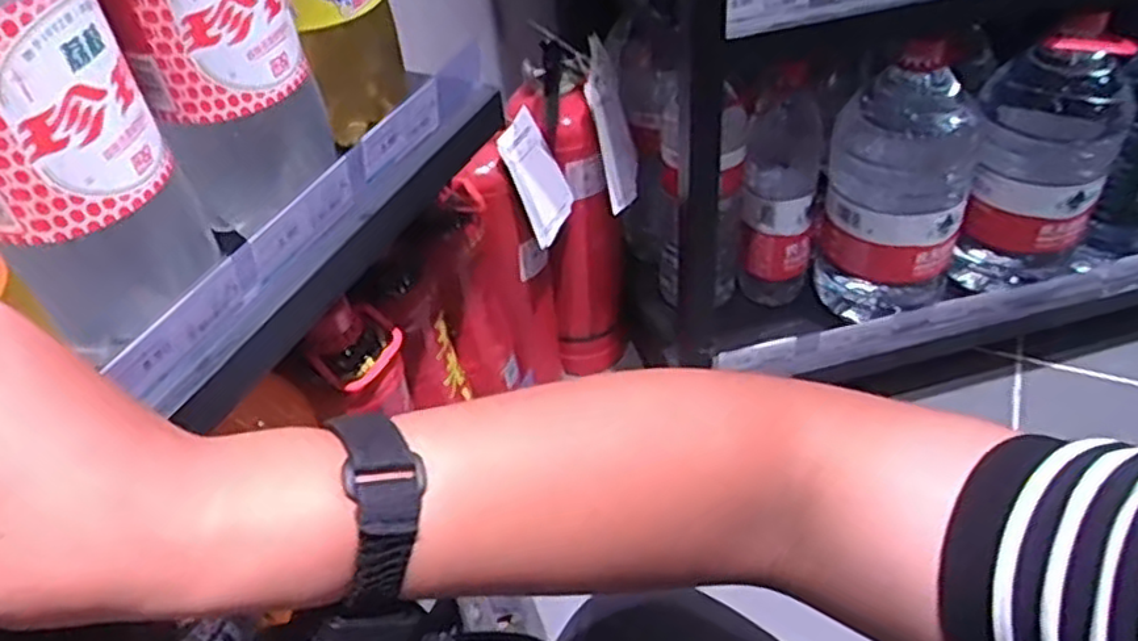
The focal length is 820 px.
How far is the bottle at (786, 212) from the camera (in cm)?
104.5
